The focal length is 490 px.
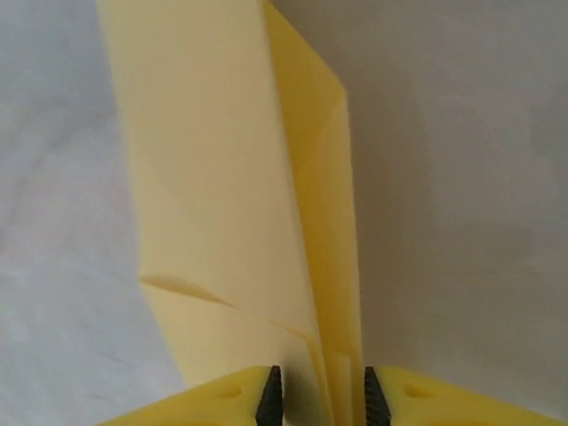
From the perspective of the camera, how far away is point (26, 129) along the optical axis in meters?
0.183

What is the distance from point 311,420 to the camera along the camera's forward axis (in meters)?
0.102

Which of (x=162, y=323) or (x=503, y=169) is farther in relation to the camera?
(x=162, y=323)

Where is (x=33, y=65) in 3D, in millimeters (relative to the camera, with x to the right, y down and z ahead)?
(-88, -52, 175)

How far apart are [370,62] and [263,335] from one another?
0.242 feet

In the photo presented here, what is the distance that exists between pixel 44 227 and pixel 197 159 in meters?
0.084

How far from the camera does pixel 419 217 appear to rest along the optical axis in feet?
0.352

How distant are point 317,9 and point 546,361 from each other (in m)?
0.094

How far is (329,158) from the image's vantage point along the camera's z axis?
0.114 m

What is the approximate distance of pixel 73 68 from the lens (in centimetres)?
16.4

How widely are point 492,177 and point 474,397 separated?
0.150ft

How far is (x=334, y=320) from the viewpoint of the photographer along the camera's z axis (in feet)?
0.372

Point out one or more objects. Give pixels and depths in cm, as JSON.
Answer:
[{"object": "yellow paper", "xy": [216, 158], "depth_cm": 13.2}]

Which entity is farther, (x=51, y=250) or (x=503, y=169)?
(x=51, y=250)

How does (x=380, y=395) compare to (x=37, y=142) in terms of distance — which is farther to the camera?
(x=37, y=142)

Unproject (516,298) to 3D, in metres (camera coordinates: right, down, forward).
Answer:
(0.049, 0.018, 0.098)

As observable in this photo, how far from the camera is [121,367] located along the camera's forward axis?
172 millimetres

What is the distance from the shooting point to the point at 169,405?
0.245 ft
